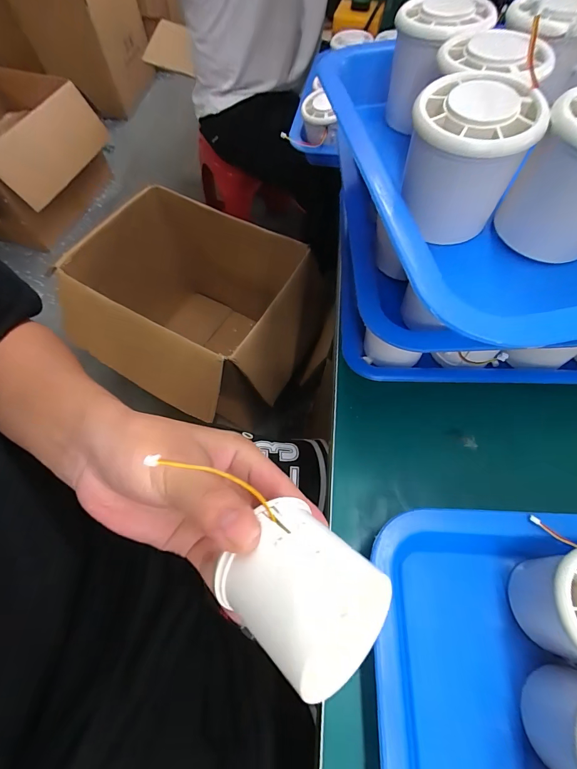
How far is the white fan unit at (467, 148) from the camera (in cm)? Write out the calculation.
Endpoints: (467, 70), (467, 241)
Real span ≈ 8.8 cm
Span in pixels = 241 − 70 = 171 px
Focal length ≈ 350 px
Depth = focal length × real span / span in pixels = 350 × 8.8 / 171 = 18.0 cm
